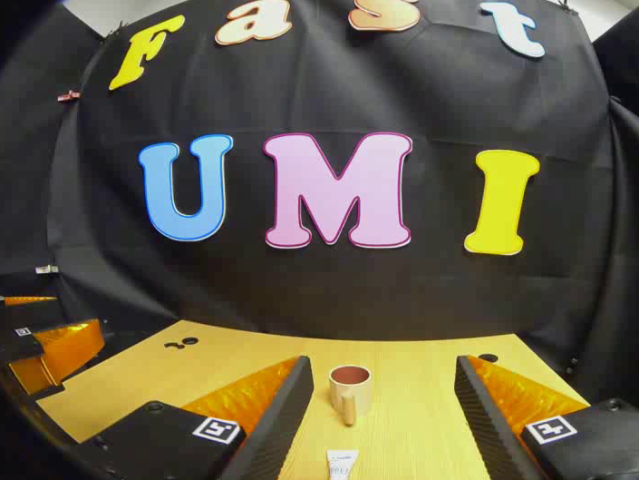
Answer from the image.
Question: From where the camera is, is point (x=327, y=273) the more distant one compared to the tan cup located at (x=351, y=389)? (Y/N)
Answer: Y.

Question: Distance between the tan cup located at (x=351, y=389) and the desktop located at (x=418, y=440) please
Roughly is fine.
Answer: 17 centimeters.

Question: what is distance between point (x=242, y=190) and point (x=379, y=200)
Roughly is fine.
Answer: 36 centimeters.

